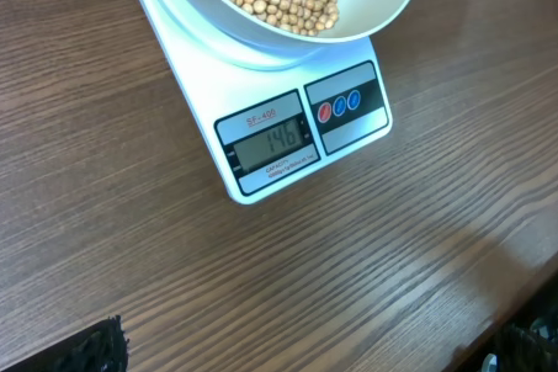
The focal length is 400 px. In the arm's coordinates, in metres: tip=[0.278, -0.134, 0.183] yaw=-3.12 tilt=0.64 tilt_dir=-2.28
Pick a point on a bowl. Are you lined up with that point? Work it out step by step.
Bowl: at (373, 0)
Spot straight below the gripper: (189, 252)
Gap right in the picture ≈ 0.097 m
Gap up in the picture ≈ 0.162 m
Picture right, in the arm's axes = (cos(yaw), sin(yaw)) = (cos(-3.12), sin(-3.12)) = (-1.000, -0.022)
Picture up, in the arm's axes = (-sin(yaw), cos(yaw)) = (0.022, -1.000)
Move = gap right × picture right + gap up × picture up = 0.097 × (-1.000, -0.022) + 0.162 × (0.022, -1.000) = (-0.093, -0.164) m
Target = tip + move = (0.278, -0.134) + (-0.093, -0.164) = (0.185, -0.298) m
Length of the move = √((-0.093)² + (-0.164)²) = 0.189 m
Lined up (within 0.02 m)? 0.189 ≥ 0.02, so no
